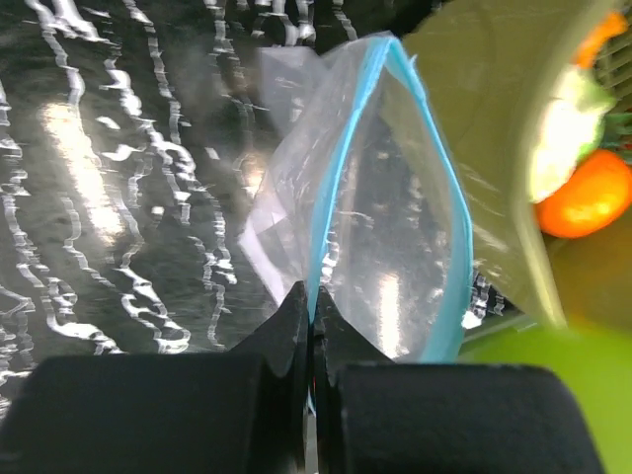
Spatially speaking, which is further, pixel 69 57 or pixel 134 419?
pixel 69 57

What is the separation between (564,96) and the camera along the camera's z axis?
0.248 m

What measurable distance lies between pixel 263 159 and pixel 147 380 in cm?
27.7

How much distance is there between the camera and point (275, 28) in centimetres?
25.9

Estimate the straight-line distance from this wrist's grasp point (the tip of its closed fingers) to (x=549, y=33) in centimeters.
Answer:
14.4

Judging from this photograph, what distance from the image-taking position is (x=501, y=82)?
0.583ft

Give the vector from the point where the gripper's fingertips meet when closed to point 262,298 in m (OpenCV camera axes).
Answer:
(-0.050, 0.035, 0.210)

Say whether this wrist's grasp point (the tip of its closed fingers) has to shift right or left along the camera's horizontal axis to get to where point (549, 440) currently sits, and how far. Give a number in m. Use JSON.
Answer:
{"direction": "right", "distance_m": 0.020}

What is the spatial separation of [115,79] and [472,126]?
8.51 inches

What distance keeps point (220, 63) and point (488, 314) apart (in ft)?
1.414

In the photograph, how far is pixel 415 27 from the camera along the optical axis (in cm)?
29.2

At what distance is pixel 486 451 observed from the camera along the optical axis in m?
0.030

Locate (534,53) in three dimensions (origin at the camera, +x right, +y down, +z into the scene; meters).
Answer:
(0.092, -0.079, 0.161)

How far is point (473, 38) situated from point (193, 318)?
0.980 ft

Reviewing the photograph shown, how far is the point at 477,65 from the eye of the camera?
19.8cm

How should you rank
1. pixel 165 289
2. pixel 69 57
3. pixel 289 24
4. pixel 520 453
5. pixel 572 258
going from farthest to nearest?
pixel 572 258
pixel 165 289
pixel 289 24
pixel 69 57
pixel 520 453

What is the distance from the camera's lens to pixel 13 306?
28.3 centimetres

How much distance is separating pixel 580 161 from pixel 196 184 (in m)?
0.315

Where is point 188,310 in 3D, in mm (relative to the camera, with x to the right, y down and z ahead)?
(-114, 61, 337)

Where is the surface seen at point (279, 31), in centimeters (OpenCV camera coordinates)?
(-2.6, -14.3, 26.1)

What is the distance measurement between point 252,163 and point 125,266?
0.417 ft

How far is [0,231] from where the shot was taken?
0.257m

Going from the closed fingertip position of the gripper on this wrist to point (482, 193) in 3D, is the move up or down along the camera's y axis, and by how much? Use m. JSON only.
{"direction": "up", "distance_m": 0.045}

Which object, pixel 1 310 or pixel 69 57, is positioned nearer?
pixel 69 57

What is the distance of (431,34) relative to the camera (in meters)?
0.243

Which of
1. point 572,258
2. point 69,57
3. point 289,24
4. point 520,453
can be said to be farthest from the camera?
point 572,258
